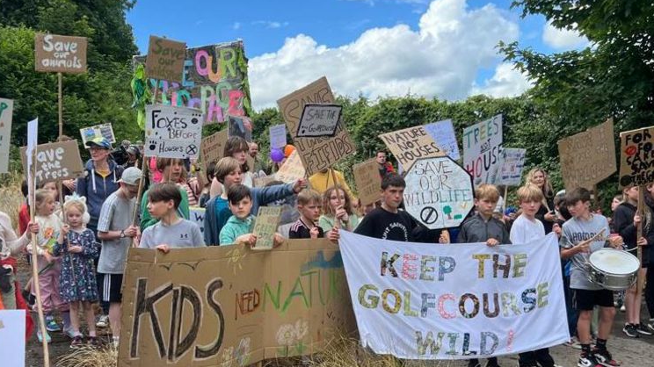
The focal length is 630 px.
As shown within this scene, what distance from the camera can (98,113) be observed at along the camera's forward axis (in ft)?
81.7

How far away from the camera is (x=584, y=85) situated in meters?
10.9

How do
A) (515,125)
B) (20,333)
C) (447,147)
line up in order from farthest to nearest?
(515,125) → (447,147) → (20,333)

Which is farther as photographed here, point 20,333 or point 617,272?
point 617,272

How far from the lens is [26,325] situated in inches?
179

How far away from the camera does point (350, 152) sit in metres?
6.18

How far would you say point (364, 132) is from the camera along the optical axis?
1945 cm

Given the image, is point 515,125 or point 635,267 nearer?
point 635,267

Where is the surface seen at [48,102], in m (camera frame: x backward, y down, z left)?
(-22.54, -2.96, 10.11)

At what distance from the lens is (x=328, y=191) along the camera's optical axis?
6356 mm

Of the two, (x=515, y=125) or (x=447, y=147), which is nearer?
(x=447, y=147)

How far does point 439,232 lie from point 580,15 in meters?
5.86

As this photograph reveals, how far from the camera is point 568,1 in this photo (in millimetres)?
10587

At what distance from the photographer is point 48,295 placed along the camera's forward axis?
6536 millimetres

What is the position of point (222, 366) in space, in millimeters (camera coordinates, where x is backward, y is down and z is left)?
(-4418, 1301, 739)

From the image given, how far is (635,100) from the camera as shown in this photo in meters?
10.2

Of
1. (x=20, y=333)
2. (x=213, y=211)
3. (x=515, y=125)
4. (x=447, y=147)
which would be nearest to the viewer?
(x=20, y=333)

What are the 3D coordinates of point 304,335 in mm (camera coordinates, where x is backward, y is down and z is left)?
(-5208, 1264, 187)

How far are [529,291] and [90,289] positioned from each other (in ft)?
14.2

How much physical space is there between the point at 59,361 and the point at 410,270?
3313 millimetres

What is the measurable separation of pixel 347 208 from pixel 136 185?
7.11 ft

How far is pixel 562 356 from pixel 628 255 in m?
1.37

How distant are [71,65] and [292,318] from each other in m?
3.84
